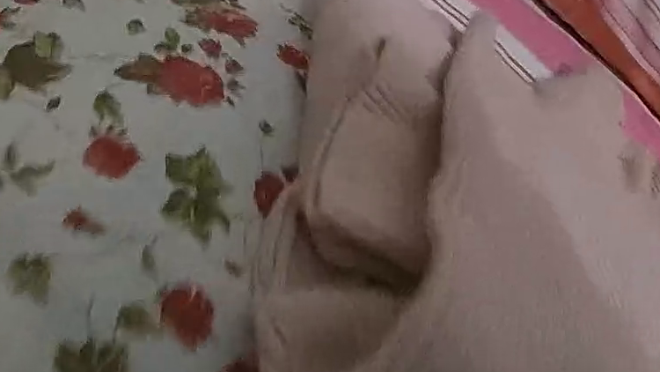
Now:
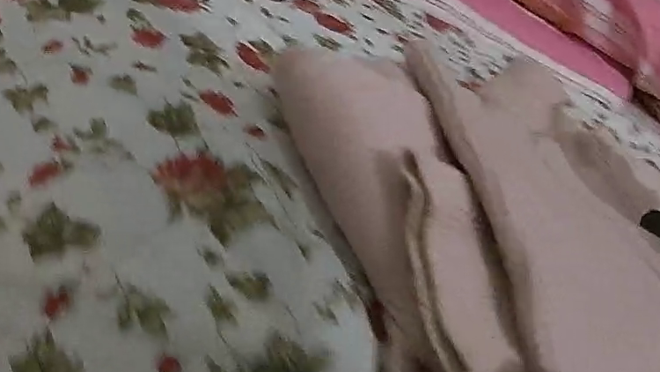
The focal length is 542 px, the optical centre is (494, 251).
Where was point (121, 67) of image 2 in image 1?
[43, 209]
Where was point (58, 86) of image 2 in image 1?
out of view
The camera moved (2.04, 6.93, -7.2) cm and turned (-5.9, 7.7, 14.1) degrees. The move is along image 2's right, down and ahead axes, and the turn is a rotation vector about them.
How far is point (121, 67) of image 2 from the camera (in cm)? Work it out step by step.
In image 1: (43, 209)
Lens distortion: too large to triangulate
Depth ≈ 14.2 cm
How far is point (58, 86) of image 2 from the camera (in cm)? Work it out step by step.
In image 1: out of view, so can't triangulate
Depth ≈ 11.9 cm
